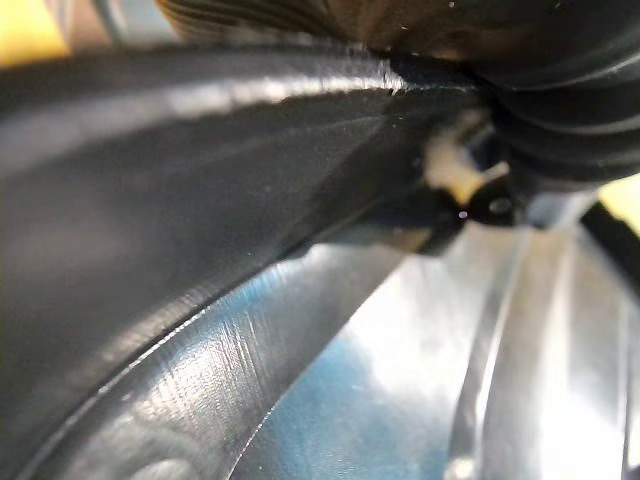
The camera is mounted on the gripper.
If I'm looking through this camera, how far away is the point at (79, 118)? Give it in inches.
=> 1.5 inches
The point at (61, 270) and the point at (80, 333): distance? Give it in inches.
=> 1.0 inches
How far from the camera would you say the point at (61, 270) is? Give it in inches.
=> 3.2 inches
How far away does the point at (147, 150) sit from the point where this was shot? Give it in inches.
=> 3.3 inches
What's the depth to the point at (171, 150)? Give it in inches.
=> 3.5 inches
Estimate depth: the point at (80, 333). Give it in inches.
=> 3.8 inches
